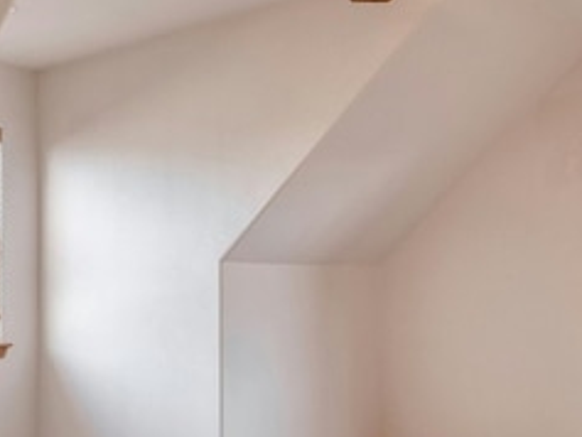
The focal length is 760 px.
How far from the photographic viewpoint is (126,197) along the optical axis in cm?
403

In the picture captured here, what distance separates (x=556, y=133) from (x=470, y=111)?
0.54 metres

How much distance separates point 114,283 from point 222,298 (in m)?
0.74

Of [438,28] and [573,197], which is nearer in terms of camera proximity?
[438,28]

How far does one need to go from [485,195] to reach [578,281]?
2.33ft

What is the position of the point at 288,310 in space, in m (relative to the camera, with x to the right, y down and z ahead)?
(0.00, 0.48, 3.95)

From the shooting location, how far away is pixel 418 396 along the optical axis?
435cm

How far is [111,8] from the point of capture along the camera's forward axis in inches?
139

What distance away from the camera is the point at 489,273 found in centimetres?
407

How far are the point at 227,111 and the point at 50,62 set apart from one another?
1.27 meters

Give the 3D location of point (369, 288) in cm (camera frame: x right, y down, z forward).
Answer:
(48, 42, 450)

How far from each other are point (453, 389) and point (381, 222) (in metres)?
1.05

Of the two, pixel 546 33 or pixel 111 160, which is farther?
pixel 111 160

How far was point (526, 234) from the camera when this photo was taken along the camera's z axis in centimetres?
393

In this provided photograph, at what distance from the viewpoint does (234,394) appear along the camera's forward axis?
141 inches

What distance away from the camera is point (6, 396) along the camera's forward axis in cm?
428

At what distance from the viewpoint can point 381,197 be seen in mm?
3887

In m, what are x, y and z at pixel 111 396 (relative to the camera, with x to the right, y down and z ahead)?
(-0.89, 0.92, 4.00)

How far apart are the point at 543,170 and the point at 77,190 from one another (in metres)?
2.48

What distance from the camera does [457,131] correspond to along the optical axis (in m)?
3.76

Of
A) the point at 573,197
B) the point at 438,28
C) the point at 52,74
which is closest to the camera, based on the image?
the point at 438,28

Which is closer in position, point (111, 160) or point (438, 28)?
point (438, 28)

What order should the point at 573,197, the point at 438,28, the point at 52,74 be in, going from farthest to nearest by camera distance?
the point at 52,74 → the point at 573,197 → the point at 438,28
